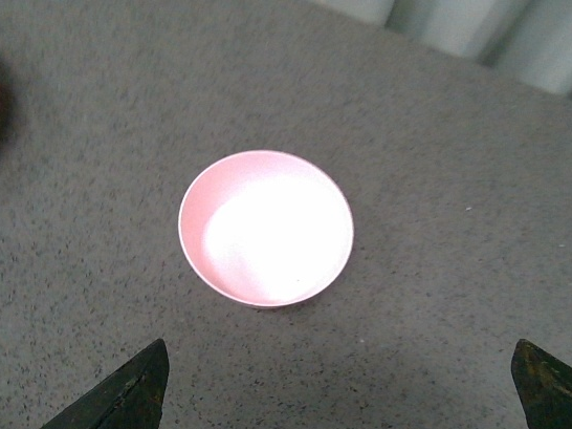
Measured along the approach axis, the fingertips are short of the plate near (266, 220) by 23.2 cm.
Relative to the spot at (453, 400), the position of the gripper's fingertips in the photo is higher.
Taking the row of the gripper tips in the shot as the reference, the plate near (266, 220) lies above it.
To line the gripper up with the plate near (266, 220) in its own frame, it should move 3.4 cm left and 7.4 cm down.
